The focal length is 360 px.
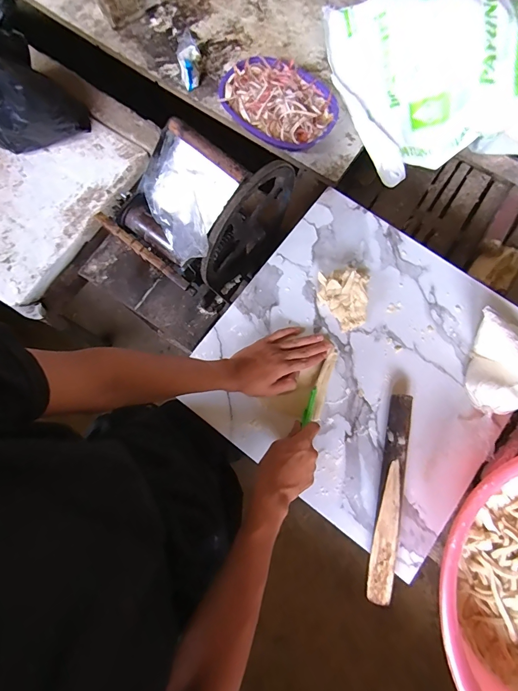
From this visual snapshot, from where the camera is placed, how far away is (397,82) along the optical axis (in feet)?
2.978

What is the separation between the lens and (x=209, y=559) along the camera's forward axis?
475 millimetres

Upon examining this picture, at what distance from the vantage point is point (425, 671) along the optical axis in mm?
1275

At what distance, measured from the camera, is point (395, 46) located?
869 mm

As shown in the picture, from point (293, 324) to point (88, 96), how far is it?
2.954 ft

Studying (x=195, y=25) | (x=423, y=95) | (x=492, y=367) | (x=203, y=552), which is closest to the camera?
(x=203, y=552)

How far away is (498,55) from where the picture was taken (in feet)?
2.611

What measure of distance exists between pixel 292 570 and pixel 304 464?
3.639ft

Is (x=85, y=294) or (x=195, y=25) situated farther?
(x=85, y=294)

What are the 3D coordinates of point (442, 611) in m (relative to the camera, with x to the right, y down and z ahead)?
(0.231, 0.334, 0.458)

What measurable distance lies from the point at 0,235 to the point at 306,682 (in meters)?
1.748

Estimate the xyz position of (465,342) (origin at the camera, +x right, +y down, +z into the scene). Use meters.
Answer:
(0.363, -0.005, 0.639)

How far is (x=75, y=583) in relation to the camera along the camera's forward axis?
0.254 meters

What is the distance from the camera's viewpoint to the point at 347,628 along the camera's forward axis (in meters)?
1.339

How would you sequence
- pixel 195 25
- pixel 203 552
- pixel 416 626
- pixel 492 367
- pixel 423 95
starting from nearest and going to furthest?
pixel 203 552 → pixel 492 367 → pixel 423 95 → pixel 195 25 → pixel 416 626

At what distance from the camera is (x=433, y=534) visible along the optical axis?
1.880 ft

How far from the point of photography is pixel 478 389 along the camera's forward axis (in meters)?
0.574

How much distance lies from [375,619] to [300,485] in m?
1.208

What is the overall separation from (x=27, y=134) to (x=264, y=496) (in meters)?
1.050

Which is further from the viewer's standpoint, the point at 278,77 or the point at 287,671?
the point at 287,671

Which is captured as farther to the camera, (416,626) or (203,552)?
(416,626)

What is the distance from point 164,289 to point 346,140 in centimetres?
61.8

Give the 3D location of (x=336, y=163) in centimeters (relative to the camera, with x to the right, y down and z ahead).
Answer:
(20.3, -47.3, 95.0)
